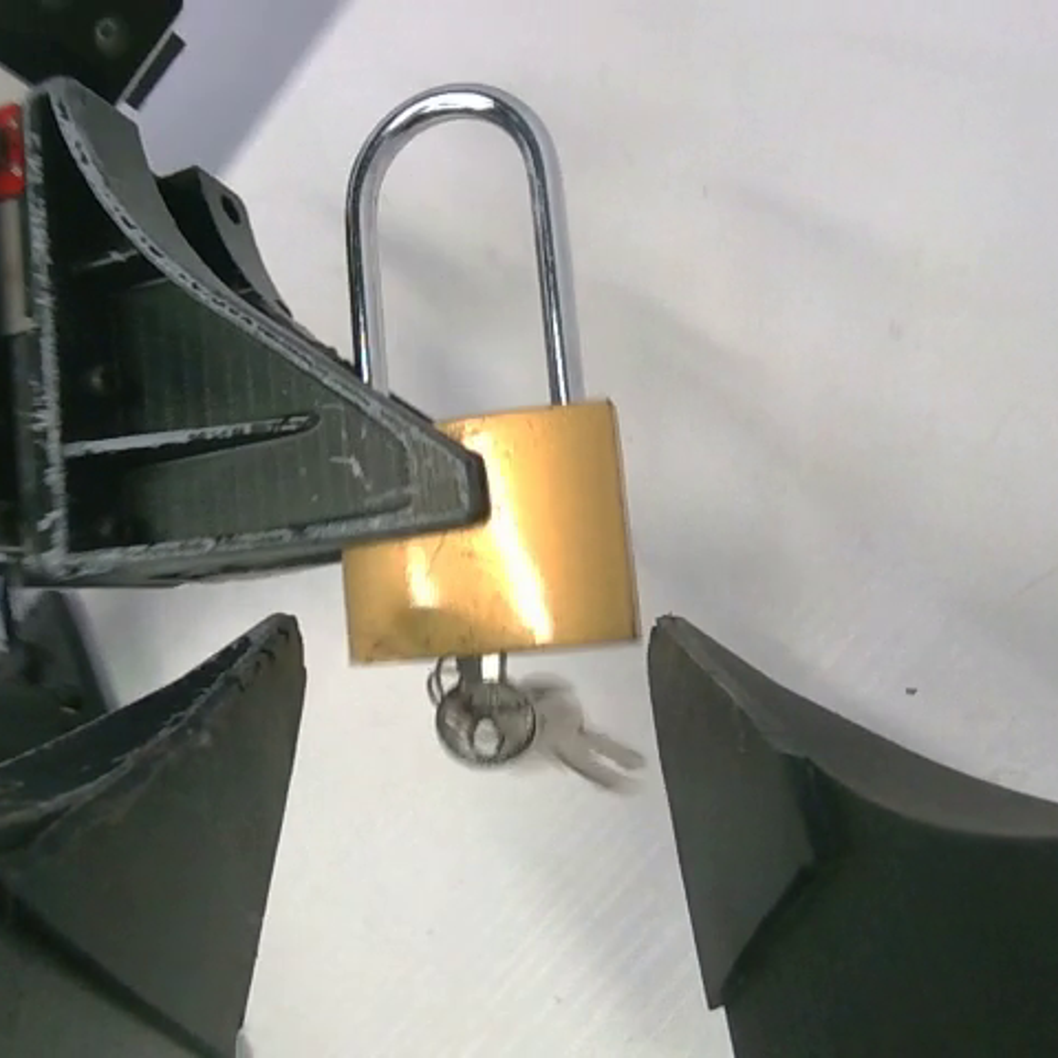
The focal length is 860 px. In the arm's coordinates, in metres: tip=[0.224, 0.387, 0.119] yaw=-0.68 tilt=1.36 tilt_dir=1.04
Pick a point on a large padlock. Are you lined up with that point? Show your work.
Large padlock: pixel (538, 574)
Going straight down, the gripper lands at: (502, 647)
Gap right in the image ≈ 0.008 m
Gap up in the image ≈ 0.012 m
Image right, in the arm's axes = (cos(yaw), sin(yaw)) = (cos(-0.68), sin(-0.68)) = (0.778, -0.629)
Image up, in the arm's axes = (-sin(yaw), cos(yaw)) = (0.629, 0.778)
Move = gap right × image right + gap up × image up = 0.008 × (0.778, -0.629) + 0.012 × (0.629, 0.778) = (0.014, 0.004) m
Goal = tip + move = (0.224, 0.387) + (0.014, 0.004) = (0.238, 0.391) m
Distance to move = √(0.014² + 0.004²) = 0.015 m
Lined up (within 0.02 m)? 0.015 < 0.02, so yes
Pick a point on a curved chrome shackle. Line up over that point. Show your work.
Curved chrome shackle: pixel (446, 104)
Going straight down, the gripper lands at: (502, 647)
Gap right in the image ≈ 0.002 m
Gap up in the image ≈ 0.117 m
Image right, in the arm's axes = (cos(yaw), sin(yaw)) = (cos(-0.68), sin(-0.68)) = (0.778, -0.629)
Image up, in the arm's axes = (-sin(yaw), cos(yaw)) = (0.629, 0.778)
Move = gap right × image right + gap up × image up = 0.002 × (0.778, -0.629) + 0.117 × (0.629, 0.778) = (0.075, 0.090) m
Goal = tip + move = (0.224, 0.387) + (0.075, 0.090) = (0.299, 0.477) m
Distance to move = √(0.075² + 0.090²) = 0.117 m
Lined up before the move (within 0.02 m)? 0.117 ≥ 0.02, so no
